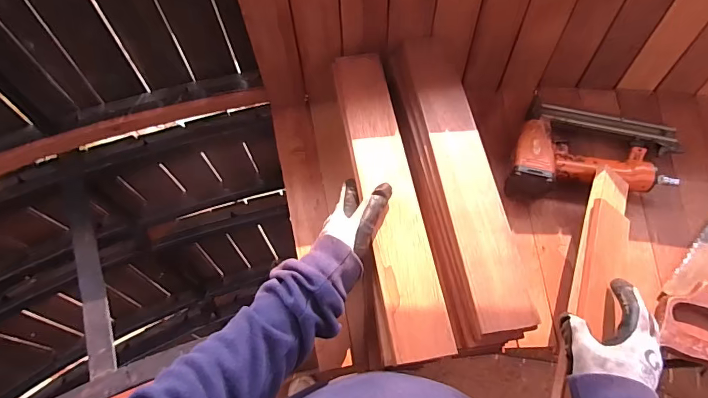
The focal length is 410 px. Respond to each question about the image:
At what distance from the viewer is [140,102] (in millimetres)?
657

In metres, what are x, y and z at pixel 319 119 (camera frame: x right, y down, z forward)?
(-0.058, -0.132, 0.681)

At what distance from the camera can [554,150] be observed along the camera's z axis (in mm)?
594

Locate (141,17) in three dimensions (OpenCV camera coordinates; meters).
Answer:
(-0.303, -0.258, 0.583)

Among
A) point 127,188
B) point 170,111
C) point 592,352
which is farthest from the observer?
point 127,188

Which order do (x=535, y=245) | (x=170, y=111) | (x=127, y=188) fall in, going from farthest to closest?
(x=127, y=188) > (x=170, y=111) > (x=535, y=245)

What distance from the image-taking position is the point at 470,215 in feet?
1.597

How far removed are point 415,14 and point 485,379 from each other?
3.646 ft

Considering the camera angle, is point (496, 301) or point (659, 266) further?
point (659, 266)

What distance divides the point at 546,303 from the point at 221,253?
31.57 inches

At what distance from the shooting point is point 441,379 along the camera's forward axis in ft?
4.166

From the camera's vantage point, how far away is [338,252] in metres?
0.438

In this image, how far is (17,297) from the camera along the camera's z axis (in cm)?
84.4

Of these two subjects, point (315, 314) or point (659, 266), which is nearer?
point (315, 314)

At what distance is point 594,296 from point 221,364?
0.418m

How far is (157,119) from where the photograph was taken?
2.200 ft

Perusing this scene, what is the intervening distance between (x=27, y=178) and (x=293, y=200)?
1.445 feet

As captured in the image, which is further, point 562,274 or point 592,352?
point 562,274

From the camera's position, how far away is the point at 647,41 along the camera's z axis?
621mm

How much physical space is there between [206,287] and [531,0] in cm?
99.3

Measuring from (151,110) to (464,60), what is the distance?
509mm

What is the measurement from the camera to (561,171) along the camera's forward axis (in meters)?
0.585

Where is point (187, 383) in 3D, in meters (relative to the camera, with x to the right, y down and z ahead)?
(-0.144, 0.159, 0.354)
